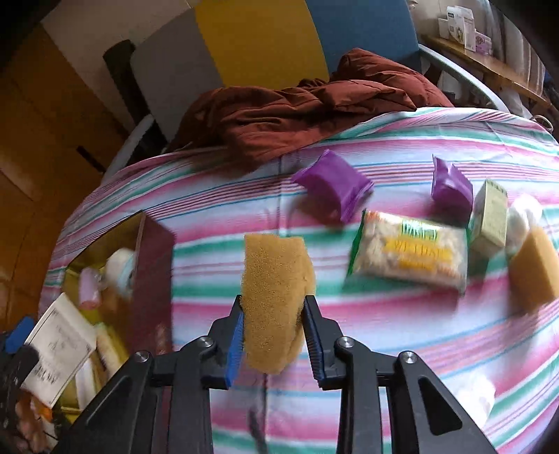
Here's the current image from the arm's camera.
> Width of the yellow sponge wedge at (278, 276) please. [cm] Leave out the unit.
3.0
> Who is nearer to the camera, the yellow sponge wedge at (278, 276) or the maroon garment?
yellow sponge wedge
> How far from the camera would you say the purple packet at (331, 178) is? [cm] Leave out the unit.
17.8
